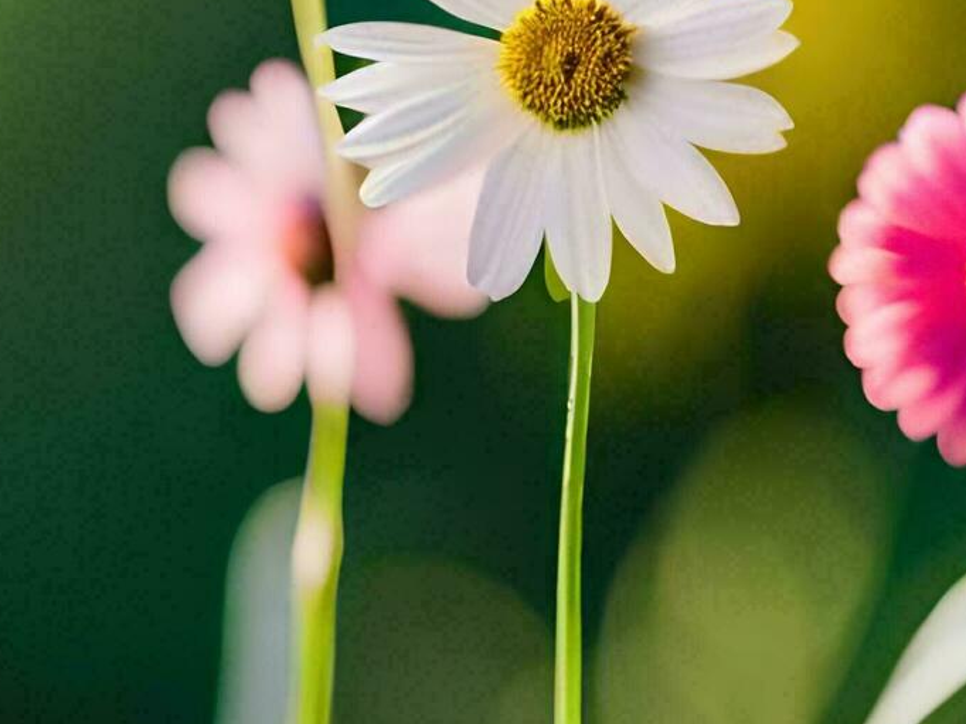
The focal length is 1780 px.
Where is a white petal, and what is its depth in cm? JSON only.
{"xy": [405, 43], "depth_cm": 16.8}
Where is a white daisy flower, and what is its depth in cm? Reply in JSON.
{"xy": [568, 68], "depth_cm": 16.7}
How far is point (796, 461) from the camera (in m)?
0.235
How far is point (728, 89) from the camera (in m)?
0.164
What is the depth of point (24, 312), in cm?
24.7
